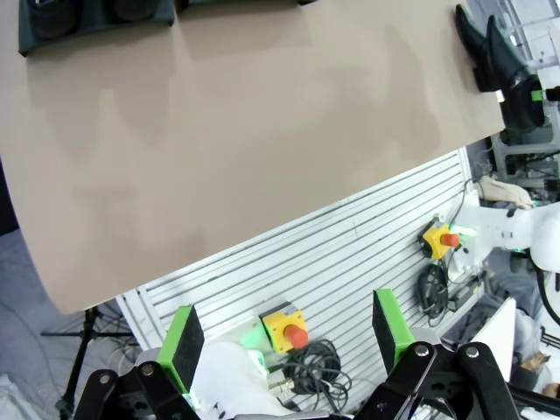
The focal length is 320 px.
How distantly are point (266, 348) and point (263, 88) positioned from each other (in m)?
0.506

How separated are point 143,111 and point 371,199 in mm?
547

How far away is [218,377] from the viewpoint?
0.504 metres

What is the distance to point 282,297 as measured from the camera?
0.659 meters

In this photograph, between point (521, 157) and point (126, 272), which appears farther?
point (521, 157)

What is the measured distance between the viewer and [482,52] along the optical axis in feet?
2.178

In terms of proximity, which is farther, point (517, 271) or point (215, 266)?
point (517, 271)

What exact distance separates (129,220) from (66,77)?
8.83 inches

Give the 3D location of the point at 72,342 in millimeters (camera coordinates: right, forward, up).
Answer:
(-923, 1102, -555)

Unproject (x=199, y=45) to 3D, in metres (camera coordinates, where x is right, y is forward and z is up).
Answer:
(-0.123, 0.412, 0.254)

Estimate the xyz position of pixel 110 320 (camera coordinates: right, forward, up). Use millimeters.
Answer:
(-675, 1079, -411)

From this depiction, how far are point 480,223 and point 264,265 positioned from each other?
2.074 ft

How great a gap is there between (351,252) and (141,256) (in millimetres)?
482

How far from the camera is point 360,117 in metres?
0.546

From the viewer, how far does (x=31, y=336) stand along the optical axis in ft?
3.317

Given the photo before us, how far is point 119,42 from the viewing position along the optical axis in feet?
1.183

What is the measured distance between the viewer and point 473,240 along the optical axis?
811mm

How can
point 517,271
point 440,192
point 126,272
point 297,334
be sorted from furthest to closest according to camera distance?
point 517,271 > point 440,192 > point 297,334 > point 126,272

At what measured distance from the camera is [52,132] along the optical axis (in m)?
0.336

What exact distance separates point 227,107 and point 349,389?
71.1 cm

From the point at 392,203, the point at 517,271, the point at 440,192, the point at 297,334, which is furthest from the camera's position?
the point at 517,271

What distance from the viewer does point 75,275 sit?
1.193 feet

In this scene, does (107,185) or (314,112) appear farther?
(314,112)
